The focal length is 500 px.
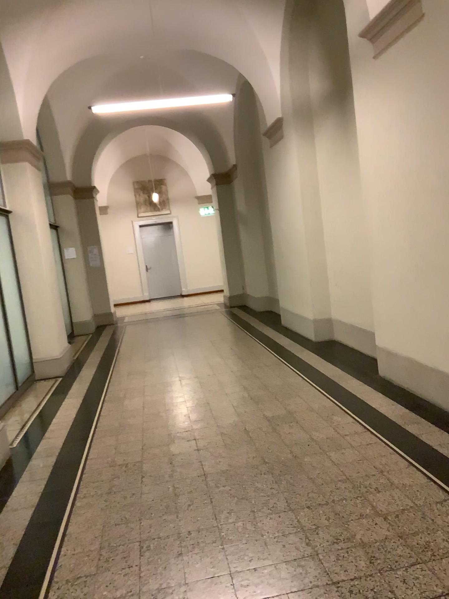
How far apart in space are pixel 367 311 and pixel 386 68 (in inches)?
86.7

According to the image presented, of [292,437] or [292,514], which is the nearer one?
[292,514]

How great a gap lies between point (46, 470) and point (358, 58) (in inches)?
167

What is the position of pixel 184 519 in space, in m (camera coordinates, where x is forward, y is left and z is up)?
(2.66, 0.21, -1.21)

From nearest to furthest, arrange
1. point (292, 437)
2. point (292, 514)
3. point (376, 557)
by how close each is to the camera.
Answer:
point (376, 557) → point (292, 514) → point (292, 437)

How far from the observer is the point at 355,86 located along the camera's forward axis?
454 centimetres

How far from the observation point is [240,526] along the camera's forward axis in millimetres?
2535

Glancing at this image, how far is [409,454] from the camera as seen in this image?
122 inches

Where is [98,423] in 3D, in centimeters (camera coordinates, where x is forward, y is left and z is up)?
(432, 108, -113)

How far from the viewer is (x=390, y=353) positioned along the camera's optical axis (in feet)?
14.7

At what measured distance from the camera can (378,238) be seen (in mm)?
4461

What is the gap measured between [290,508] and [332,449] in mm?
757

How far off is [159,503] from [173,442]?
2.89ft

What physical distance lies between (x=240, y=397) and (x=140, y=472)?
1525mm

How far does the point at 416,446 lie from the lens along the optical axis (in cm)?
317

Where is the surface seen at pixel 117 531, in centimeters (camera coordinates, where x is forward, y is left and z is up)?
(263, 56, -126)

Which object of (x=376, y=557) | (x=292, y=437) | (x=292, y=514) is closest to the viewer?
(x=376, y=557)

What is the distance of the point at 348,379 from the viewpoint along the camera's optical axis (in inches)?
186

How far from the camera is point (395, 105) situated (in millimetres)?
3855

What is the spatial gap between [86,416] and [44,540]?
1934 mm

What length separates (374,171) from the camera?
14.5ft
